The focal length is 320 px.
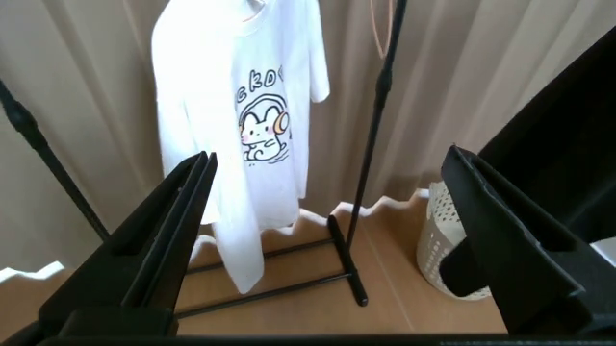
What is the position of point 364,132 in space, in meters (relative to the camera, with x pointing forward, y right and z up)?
(1.153, 0.216, 0.152)

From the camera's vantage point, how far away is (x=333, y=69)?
0.89 meters

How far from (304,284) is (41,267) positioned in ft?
3.35

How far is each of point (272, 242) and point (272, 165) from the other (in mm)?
636

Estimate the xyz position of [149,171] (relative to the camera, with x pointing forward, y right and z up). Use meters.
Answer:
(0.965, -0.474, 0.007)

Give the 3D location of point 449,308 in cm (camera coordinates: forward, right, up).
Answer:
(118.8, 54.8, -51.2)

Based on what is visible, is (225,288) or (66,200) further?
(225,288)

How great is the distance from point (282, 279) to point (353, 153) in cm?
57.1

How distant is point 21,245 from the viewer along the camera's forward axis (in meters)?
1.10

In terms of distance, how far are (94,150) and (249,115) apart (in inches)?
20.33

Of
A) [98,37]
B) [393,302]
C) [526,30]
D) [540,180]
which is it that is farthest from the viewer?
[393,302]

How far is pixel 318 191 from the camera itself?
1.32 m

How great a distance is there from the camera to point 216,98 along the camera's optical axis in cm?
52.7

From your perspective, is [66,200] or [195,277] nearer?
[66,200]

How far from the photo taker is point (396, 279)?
4.158ft

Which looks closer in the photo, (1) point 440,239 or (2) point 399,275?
(1) point 440,239

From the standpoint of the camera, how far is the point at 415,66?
0.96m

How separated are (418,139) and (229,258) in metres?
0.84

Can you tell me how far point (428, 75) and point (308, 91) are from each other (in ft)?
1.45

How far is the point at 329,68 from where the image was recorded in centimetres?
88.5

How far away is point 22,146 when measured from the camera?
82.0 centimetres

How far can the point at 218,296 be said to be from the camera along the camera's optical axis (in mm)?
1206

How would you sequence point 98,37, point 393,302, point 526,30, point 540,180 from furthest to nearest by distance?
1. point 393,302
2. point 526,30
3. point 98,37
4. point 540,180
